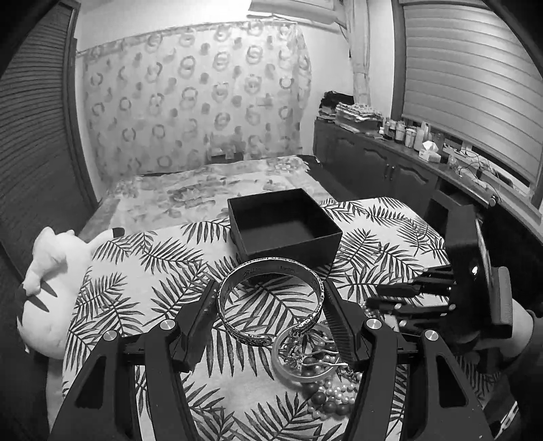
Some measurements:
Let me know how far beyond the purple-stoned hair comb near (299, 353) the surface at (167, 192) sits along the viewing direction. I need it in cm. 92.7 centimeters more distance.
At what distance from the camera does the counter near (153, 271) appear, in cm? Around 27.0 centimeters.
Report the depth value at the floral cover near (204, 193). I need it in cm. The floral cover near (204, 193) sits about 108.5 centimeters away.
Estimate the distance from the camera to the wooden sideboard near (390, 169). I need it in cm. Estimated at 128.4 centimeters.
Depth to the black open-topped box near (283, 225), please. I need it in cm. I'd estimate 36.1 centimeters.
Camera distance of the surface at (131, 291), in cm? Estimated at 23.7 centimeters.
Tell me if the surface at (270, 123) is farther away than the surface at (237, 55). yes
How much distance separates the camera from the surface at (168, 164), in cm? That's 183.7 centimeters.
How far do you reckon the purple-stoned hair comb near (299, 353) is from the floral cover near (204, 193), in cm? Roughly 104.0 centimeters in a straight line.
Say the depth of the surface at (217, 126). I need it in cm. The surface at (217, 126) sits about 182.0 centimeters away.
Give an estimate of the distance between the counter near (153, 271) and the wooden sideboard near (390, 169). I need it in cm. roughly 153.3 centimeters
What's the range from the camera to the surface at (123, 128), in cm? The depth is 144.9 centimeters.
